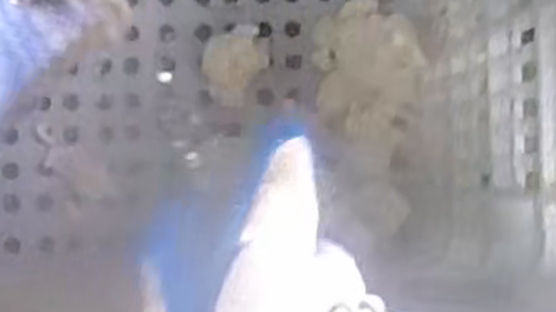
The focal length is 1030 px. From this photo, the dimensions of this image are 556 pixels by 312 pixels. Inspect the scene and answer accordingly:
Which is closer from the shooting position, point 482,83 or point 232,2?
point 482,83

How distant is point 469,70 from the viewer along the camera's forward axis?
561 millimetres

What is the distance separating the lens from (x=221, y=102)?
636 millimetres

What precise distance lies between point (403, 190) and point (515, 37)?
18.2 centimetres

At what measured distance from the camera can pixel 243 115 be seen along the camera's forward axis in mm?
652

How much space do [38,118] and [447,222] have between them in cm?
25.8

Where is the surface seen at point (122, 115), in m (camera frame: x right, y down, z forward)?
(-0.098, -0.025, 0.644)

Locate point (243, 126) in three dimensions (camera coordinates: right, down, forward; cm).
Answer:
(-2.2, -1.9, 65.2)

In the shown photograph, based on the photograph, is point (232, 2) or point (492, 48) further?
point (232, 2)

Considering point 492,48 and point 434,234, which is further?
point 434,234

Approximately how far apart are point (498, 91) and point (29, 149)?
0.969ft

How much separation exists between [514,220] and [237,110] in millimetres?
220

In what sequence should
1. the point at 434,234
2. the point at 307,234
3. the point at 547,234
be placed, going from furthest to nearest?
the point at 434,234, the point at 547,234, the point at 307,234

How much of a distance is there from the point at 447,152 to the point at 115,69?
8.29 inches

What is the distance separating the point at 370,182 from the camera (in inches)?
25.64

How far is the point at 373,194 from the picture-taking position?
652 millimetres

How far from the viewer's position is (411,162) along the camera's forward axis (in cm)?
64.2

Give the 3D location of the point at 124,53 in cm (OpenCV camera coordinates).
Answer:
(-9.7, -6.5, 64.6)

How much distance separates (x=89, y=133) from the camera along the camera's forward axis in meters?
0.643

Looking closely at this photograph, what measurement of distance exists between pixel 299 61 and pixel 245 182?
0.084m

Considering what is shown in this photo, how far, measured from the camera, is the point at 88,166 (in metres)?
0.643

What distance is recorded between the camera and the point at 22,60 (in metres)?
0.334

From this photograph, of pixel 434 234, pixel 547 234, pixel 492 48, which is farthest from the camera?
pixel 434 234
